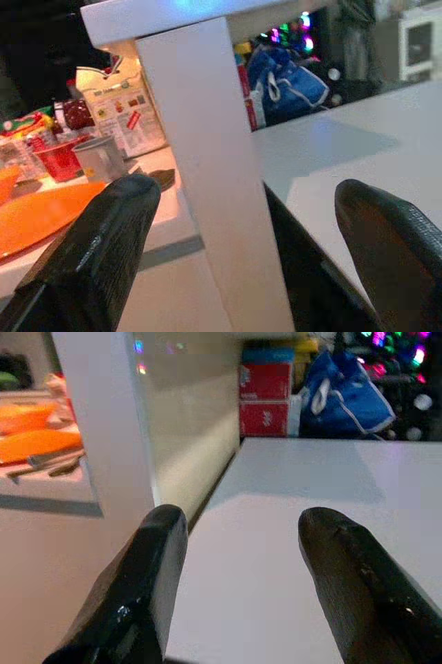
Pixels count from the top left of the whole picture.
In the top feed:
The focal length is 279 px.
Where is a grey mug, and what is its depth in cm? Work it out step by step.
Position in the image: (104, 158)
Edges: (83, 169), (119, 151)
Size in pixels = √((119 − 83)² + (169 − 151)²) = 40 px
True size ≈ 7.4 cm
Depth = focal length × true size ÷ size in pixels = 279 × 7.4 ÷ 40 = 51.6 cm
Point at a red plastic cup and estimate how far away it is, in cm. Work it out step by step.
Position in the image: (59, 156)
Edges: (61, 144), (73, 177)
Size in pixels = √((73 − 61)² + (177 − 144)²) = 35 px
True size ≈ 8.0 cm
Depth = focal length × true size ÷ size in pixels = 279 × 8.0 ÷ 35 = 63.8 cm
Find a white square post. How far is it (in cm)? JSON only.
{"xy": [207, 173], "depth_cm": 32.7}
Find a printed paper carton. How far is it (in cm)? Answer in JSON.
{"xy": [122, 110], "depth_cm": 61.8}
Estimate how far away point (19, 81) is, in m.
0.821
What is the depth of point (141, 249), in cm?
8.6
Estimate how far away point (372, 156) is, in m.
0.501
